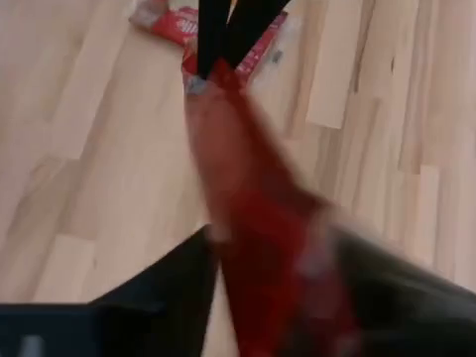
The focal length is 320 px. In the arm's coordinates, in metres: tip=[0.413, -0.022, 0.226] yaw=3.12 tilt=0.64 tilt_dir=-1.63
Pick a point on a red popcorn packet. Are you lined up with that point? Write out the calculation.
Red popcorn packet: at (170, 23)
Spot straight below the gripper: (246, 261)
Gap right in the image ≈ -0.094 m
Gap up in the image ≈ 0.276 m
Image right, in the arm's axes = (cos(yaw), sin(yaw)) = (cos(3.12), sin(3.12)) = (-1.000, 0.022)
Image up, in the arm's axes = (-sin(yaw), cos(yaw)) = (-0.022, -1.000)
Move = gap right × image right + gap up × image up = -0.094 × (-1.000, 0.022) + 0.276 × (-0.022, -1.000) = (0.088, -0.278) m
Target = tip + move = (0.413, -0.022) + (0.088, -0.278) = (0.501, -0.300) m
Length of the move = √(0.088² + (-0.278)²) = 0.292 m
Lined up (within 0.02 m)? 0.292 ≥ 0.02, so no
